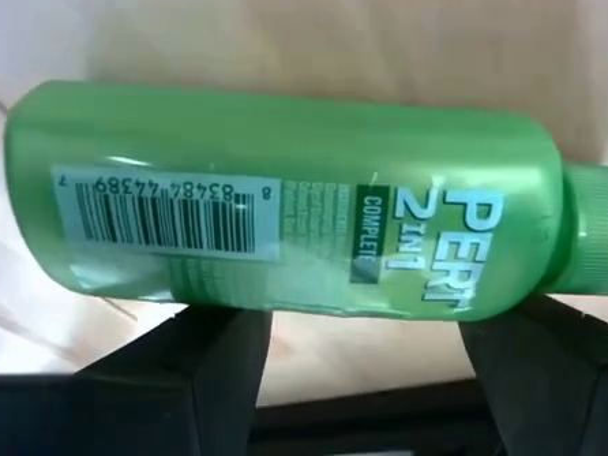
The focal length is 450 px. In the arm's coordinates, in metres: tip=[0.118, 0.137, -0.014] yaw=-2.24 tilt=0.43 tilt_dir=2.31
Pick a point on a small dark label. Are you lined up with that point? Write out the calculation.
Small dark label: at (371, 195)
Where the gripper would land: (374, 274)
Gap right in the picture ≈ -0.004 m
Gap up in the picture ≈ 0.049 m
Picture right, in the arm's axes = (cos(yaw), sin(yaw)) = (cos(-2.24), sin(-2.24)) = (-0.620, -0.784)
Picture up, in the arm's axes = (-sin(yaw), cos(yaw)) = (0.784, -0.620)
Move = gap right * picture right + gap up * picture up = -0.004 * (-0.620, -0.784) + 0.049 * (0.784, -0.620) = (0.041, -0.027) m
New position = tip + move = (0.118, 0.137) + (0.041, -0.027) = (0.159, 0.110) m
Distance to move = sqrt(0.041^2 + (-0.027)^2) = 0.049 m
Lined up (within 0.02 m)? 0.049 >= 0.02, so no
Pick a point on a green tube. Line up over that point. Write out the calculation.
Green tube: at (244, 201)
Where the gripper would land: (374, 274)
Gap right in the picture ≈ -0.021 m
Gap up in the picture ≈ 0.047 m
Picture right, in the arm's axes = (cos(yaw), sin(yaw)) = (cos(-2.24), sin(-2.24)) = (-0.620, -0.784)
Picture up, in the arm's axes = (-sin(yaw), cos(yaw)) = (0.784, -0.620)
Move = gap right * picture right + gap up * picture up = -0.021 * (-0.620, -0.784) + 0.047 * (0.784, -0.620) = (0.050, -0.013) m
New position = tip + move = (0.118, 0.137) + (0.050, -0.013) = (0.168, 0.124) m
Distance to move = sqrt(0.050^2 + (-0.013)^2) = 0.052 m
Lined up before moving (within 0.02 m)? 0.052 >= 0.02, so no
